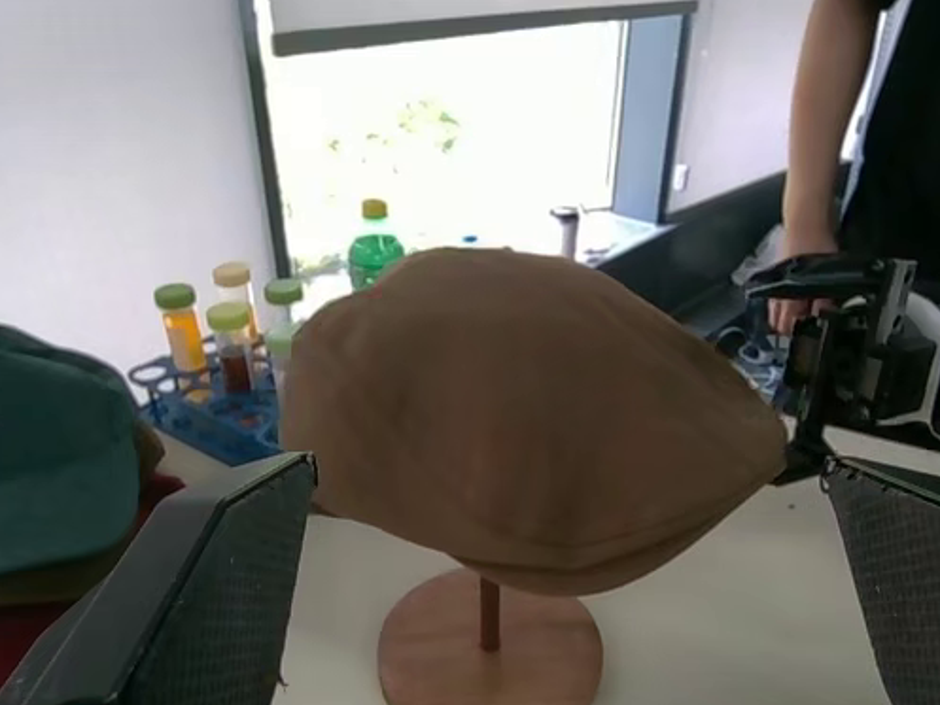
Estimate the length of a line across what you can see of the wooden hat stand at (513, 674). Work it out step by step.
Real span ≈ 13.3 cm
Endpoints: (381, 640), (595, 696)
Span in the image = sqrt((595 - 381)^2 + (696 - 640)^2) = 221 px
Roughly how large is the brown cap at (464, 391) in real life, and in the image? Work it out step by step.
Real span ≈ 19.9 cm
Endpoints: (305, 325), (736, 505)
Span in the image = sqrt((736 - 305)^2 + (505 - 325)^2) = 467 px
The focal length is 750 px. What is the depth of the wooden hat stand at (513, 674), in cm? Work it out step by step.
Distance = focal length * real span / span in the image = 750 * 13.3 / 221 = 45.1 cm
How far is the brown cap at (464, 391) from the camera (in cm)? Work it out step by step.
Distance = focal length * real span / span in the image = 750 * 19.9 / 467 = 32.0 cm
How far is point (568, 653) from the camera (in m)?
0.45
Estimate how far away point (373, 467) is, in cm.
30.7
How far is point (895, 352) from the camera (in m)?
0.34
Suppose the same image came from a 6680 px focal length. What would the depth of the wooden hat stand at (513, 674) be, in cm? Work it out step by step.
Distance = focal length * real span / span in the image = 6680 * 13.3 / 221 = 402.0 cm
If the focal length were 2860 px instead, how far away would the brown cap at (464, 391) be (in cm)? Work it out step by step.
Distance = focal length * real span / span in the image = 2860 * 19.9 / 467 = 121.9 cm
